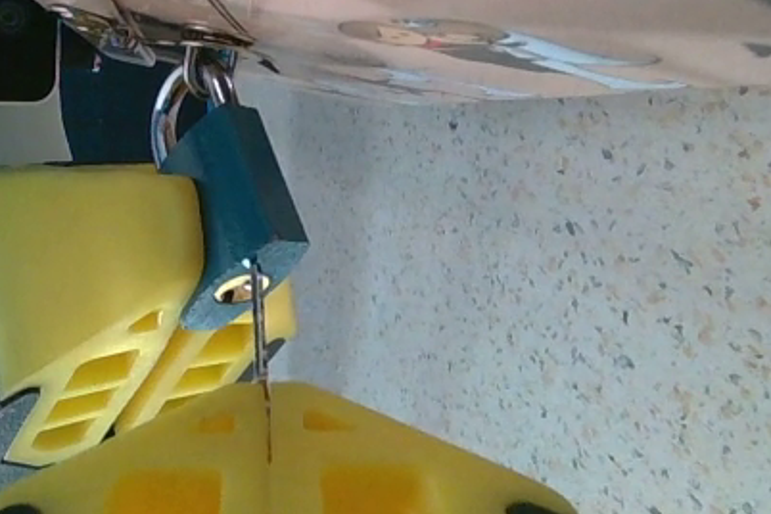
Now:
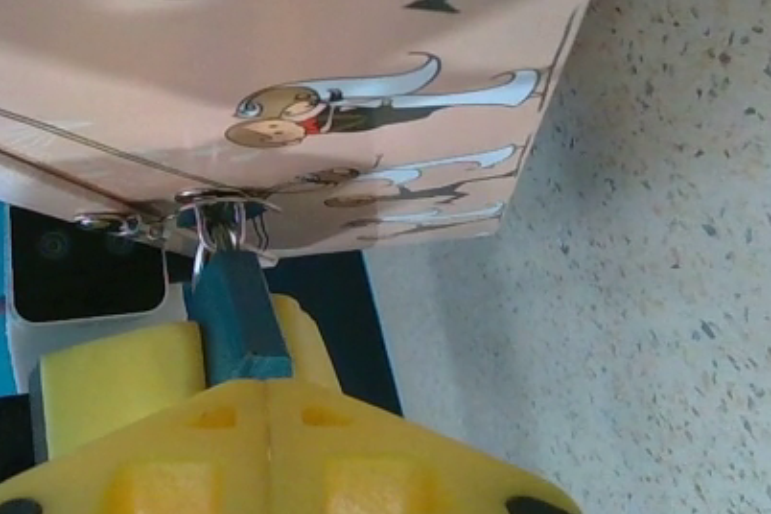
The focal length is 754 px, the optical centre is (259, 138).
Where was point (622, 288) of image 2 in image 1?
[500, 174]
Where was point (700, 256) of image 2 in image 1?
[590, 171]
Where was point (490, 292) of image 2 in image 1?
[355, 136]
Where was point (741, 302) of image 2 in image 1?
[611, 216]
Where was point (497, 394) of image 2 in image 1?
[333, 220]
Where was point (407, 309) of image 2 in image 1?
hidden
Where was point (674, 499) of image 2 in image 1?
[484, 339]
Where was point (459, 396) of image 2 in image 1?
hidden
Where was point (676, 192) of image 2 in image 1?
[587, 115]
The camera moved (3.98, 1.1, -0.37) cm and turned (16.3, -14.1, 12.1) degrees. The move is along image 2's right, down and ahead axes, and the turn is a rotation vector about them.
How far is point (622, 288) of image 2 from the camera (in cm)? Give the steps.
In image 1: (500, 174)
Lens distortion: small
Corrected for the turn = (500, 174) rotated by (-16.3, 14.1, -12.1) degrees = (773, 332)
Shift in x = 773 - 622 = 151 px
Pixels from centre = 773 - 259 = 514 px
Depth = (focal length * move right - pixels from centre * move ahead) / shift = (754 * 3.98 - 514 * (-0.37)) / 151 = (3000.92 - (-190.18)) / 151 = 3191.1 / 151 = 21.1 cm
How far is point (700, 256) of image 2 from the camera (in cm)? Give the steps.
In image 1: (590, 171)
Lens distortion: small
Corrected for the turn = (590, 171) rotated by (-16.3, 14.1, -12.1) degrees = (891, 308)
Shift in x = 891 - 700 = 191 px
Pixels from centre = 891 - 259 = 632 px
Depth = (focal length * move right - pixels from centre * move ahead) / shift = (754 * 3.98 - 632 * (-0.37)) / 191 = (3000.92 - (-233.84)) / 191 = 3234.76 / 191 = 16.9 cm
